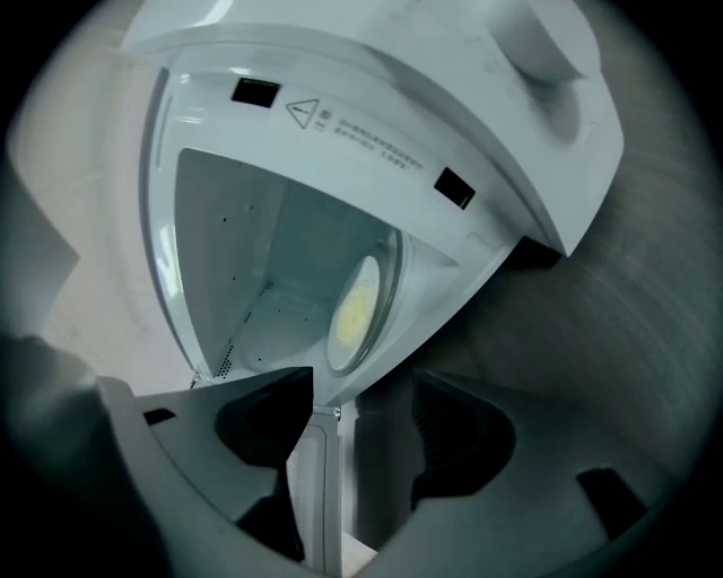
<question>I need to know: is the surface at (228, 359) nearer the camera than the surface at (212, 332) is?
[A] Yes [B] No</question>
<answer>B</answer>
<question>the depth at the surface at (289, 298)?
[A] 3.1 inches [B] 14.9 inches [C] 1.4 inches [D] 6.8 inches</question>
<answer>B</answer>
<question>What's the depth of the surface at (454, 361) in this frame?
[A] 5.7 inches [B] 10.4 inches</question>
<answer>A</answer>
